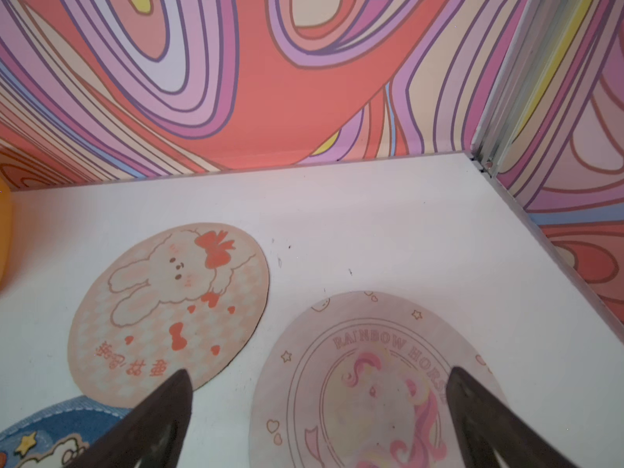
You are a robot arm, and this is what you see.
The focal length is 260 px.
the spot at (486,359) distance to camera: 198 mm.
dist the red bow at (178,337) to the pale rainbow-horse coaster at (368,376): 159 mm.
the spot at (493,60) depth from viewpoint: 336 mm.
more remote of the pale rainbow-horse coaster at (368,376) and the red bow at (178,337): The red bow.
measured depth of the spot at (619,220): 247 mm.
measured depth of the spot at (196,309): 243 mm.
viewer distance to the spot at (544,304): 225 mm.
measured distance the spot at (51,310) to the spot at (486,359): 380 mm.
